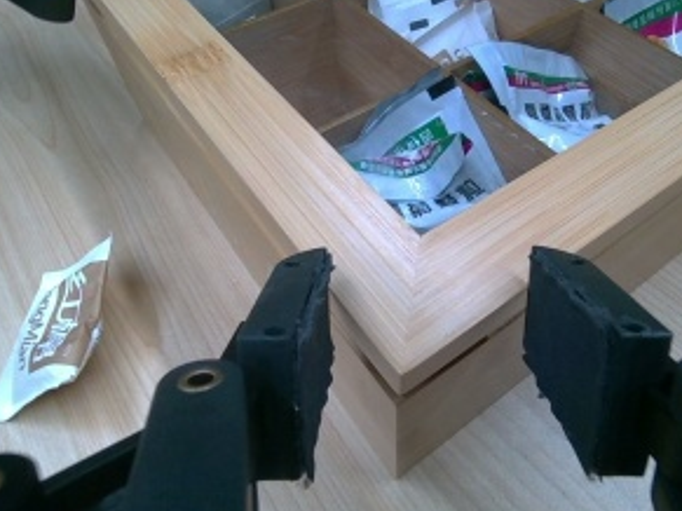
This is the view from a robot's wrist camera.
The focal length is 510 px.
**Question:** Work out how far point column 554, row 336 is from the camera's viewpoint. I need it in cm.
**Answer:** 8.1 centimeters.

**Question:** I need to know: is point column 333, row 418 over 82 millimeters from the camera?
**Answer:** Yes.

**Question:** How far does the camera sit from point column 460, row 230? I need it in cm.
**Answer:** 9.8 centimeters.

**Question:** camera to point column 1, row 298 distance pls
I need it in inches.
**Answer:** 8.8 inches.

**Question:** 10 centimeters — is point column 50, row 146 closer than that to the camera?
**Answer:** No.

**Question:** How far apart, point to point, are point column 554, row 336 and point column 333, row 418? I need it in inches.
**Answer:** 4.6 inches.

